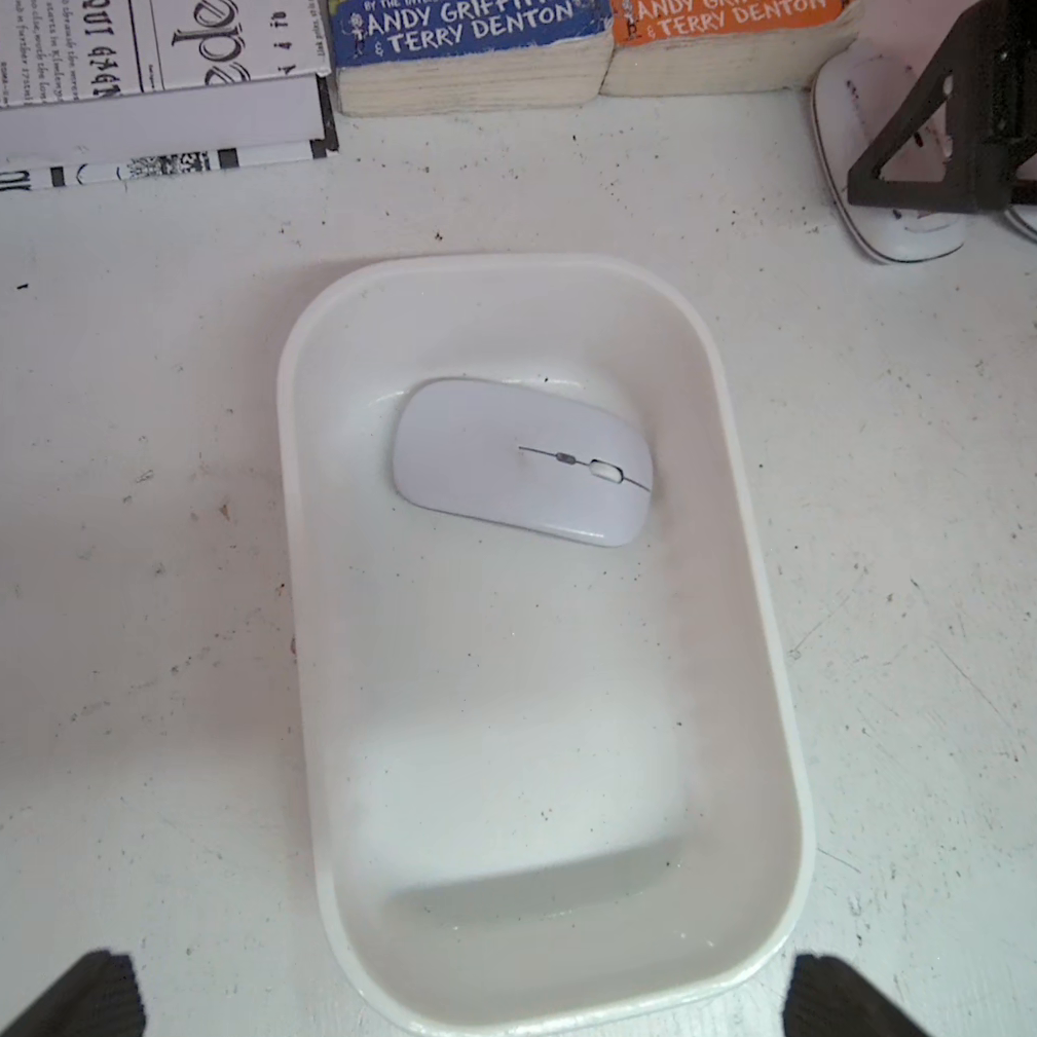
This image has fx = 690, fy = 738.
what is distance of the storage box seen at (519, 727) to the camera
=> I'd say 28.4 cm.
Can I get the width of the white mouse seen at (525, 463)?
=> It's about 5.6 cm across.
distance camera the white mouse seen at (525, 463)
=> Close to 28.0 cm.
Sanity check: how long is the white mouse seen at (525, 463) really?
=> 11.1 cm end to end.
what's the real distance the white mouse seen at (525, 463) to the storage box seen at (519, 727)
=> The distance is about 10.1 cm.
